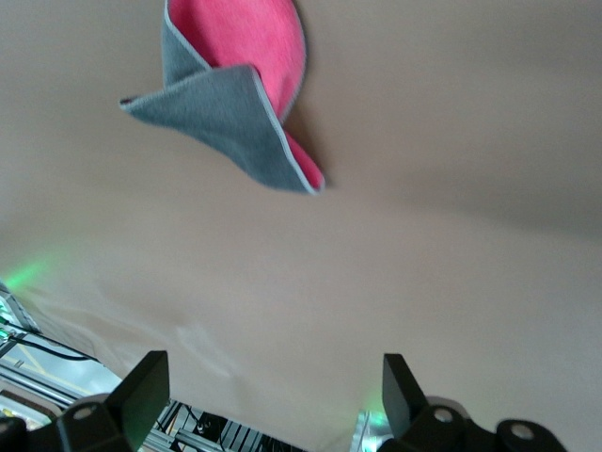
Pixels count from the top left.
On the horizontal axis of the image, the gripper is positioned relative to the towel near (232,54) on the right.
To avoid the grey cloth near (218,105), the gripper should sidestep right.
